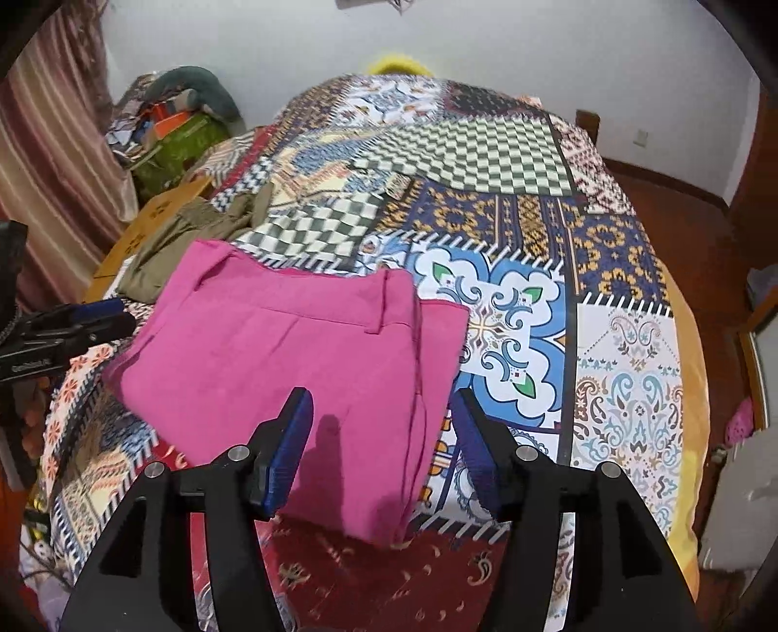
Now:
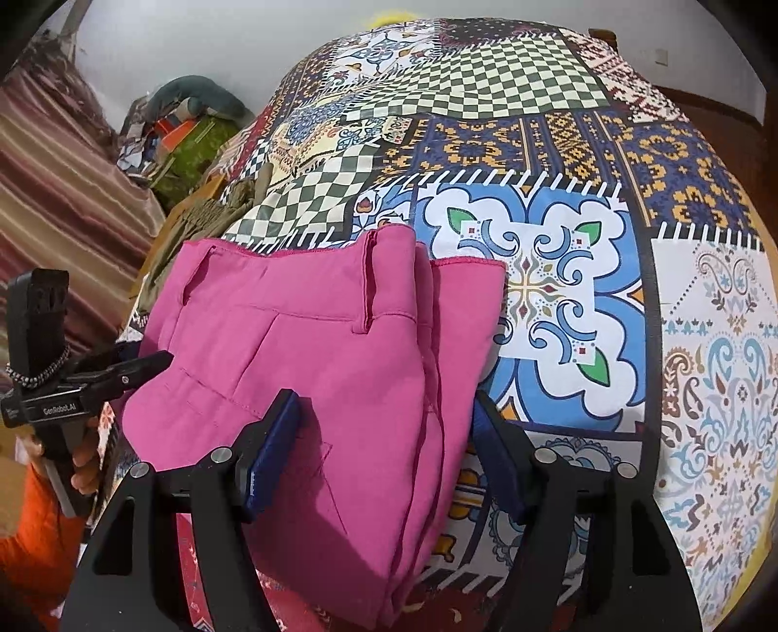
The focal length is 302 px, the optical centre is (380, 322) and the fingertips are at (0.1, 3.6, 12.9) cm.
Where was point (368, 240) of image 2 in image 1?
[384, 274]
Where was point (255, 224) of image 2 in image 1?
[264, 239]
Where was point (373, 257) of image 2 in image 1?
[387, 285]
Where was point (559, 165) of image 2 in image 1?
[520, 242]
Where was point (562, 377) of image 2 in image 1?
[502, 390]
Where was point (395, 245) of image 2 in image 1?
[402, 280]
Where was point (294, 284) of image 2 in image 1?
[312, 296]
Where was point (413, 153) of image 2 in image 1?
[408, 211]
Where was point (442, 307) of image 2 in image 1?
[423, 332]
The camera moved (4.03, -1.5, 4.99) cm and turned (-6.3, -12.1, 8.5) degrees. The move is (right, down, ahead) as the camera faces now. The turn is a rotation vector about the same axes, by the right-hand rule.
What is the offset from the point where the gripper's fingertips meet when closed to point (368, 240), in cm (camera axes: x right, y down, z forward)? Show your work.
Match in image 1: (384, 274)
Lens distortion: small
With the camera's turn undone = (384, 274) rotated by (6.3, 12.1, -8.5) degrees = (440, 233)
Disparity in x = 440 - 368 = 72 px
Pixels from centre = 440 - 380 = 60 px
Depth = (focal length * move right - pixels from centre * move ahead) / disparity = (302 * 4.03 - 60 * 4.99) / 72 = (1217.06 - 299.4) / 72 = 917.66 / 72 = 12.7 cm
Right of the camera = (x - centre x) * depth / focal length = (368 - 380) * 12.7 / 302 = -0.5 cm
Down from the camera = (y - centre y) * depth / focal length = (240 - 322) * 12.7 / 302 = -3.4 cm
From the fingertips = (right, down, depth) - fingertips = (-0.5, -3.4, 12.7) - (0.1, 3.6, 12.9) = (-0.6, -7.0, -0.2) cm
Between the fingers? no
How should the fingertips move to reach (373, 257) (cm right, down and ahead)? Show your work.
Match in image 1: (387, 285)
Lens distortion: small
With the camera's turn undone = (387, 285) rotated by (6.3, 12.1, -8.5) degrees = (444, 244)
Disparity in x = 444 - 373 = 71 px
Pixels from centre = 444 - 380 = 64 px
Depth = (focal length * move right - pixels from centre * move ahead) / disparity = (302 * 4.03 - 64 * 4.99) / 71 = (1217.06 - 319.36) / 71 = 897.7 / 71 = 12.6 cm
Right of the camera = (x - centre x) * depth / focal length = (373 - 380) * 12.6 / 302 = -0.3 cm
Down from the camera = (y - centre y) * depth / focal length = (257 - 322) * 12.6 / 302 = -2.7 cm
From the fingertips = (right, down, depth) - fingertips = (-0.3, -2.7, 12.6) - (0.1, 3.6, 12.9) = (-0.4, -6.3, -0.3) cm
Between the fingers? no
